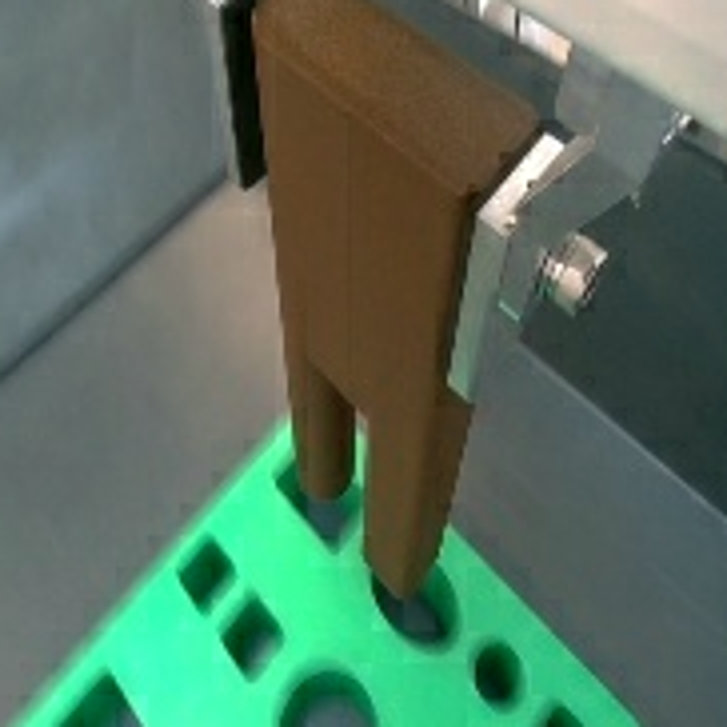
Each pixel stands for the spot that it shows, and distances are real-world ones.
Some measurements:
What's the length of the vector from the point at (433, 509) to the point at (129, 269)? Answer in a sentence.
The distance of the point at (433, 509) from the point at (129, 269) is about 40.9 cm.

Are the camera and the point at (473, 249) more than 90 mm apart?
Yes.

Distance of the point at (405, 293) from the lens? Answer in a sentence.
Along the camera's viewing axis, the point at (405, 293) is 13.5 cm out.

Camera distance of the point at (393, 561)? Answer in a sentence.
The camera sees the point at (393, 561) at a depth of 21.0 cm.

